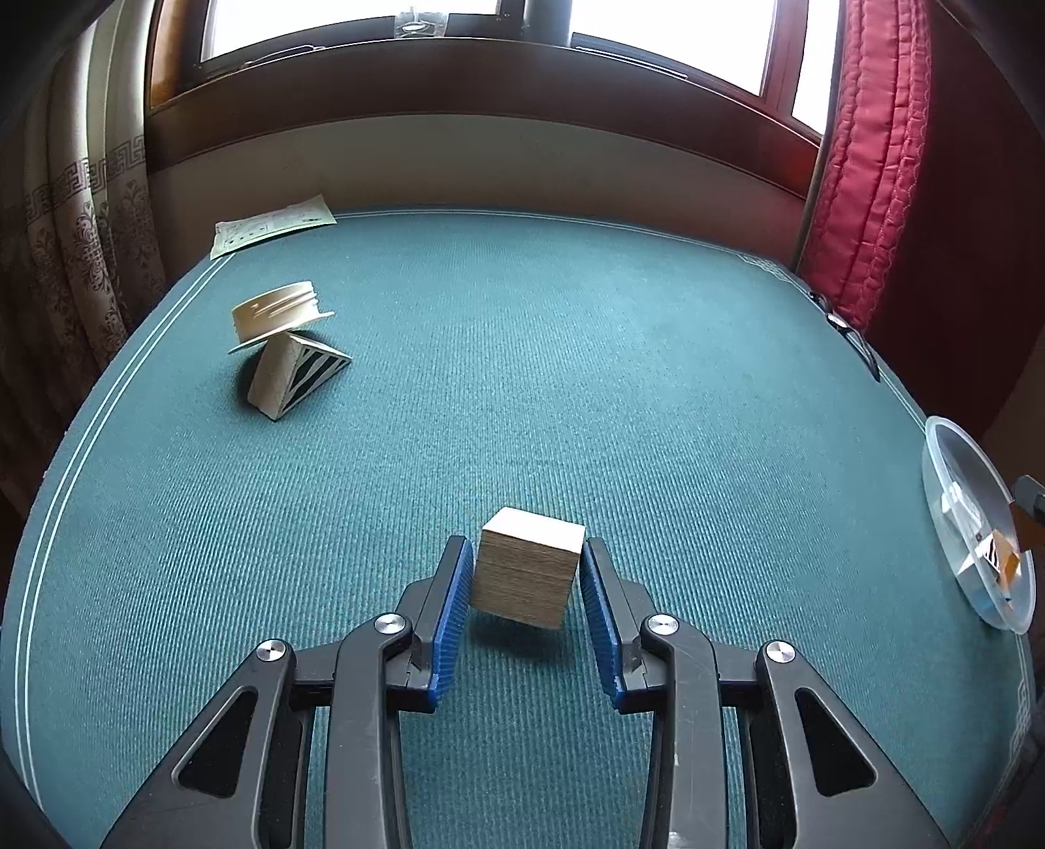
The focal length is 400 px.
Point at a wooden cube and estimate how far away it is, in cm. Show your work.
Location: (528, 558)
Endpoints: (477, 555), (573, 579)
Size in pixels = √((573 − 477)² + (579 − 555)²) = 99 px
Real size ≈ 3.0 cm
Depth = focal length × real size ÷ size in pixels = 400 × 3.0 ÷ 99 = 12.1 cm
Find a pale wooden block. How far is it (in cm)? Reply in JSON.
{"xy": [295, 366], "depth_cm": 16.9}
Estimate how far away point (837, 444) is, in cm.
21.9
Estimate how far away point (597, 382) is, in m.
0.220
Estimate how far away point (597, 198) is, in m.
0.473
